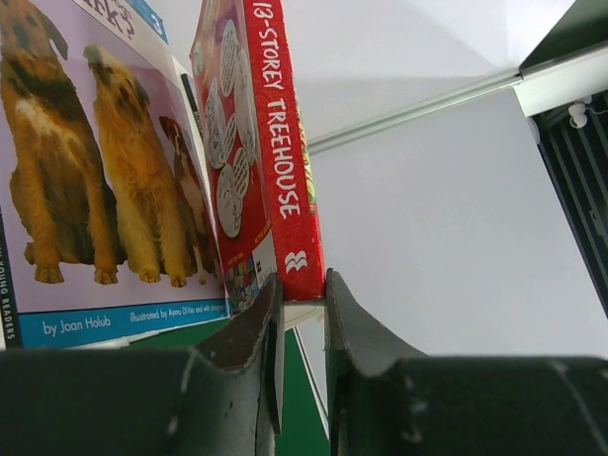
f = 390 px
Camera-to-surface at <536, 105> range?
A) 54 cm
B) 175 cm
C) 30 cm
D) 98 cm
B) 175 cm
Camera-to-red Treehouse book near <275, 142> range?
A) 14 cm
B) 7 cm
A) 14 cm
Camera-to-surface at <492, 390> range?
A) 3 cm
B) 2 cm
A) 3 cm
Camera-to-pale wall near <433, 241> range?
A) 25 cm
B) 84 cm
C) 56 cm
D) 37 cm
B) 84 cm
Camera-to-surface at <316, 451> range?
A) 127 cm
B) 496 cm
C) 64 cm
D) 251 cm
C) 64 cm
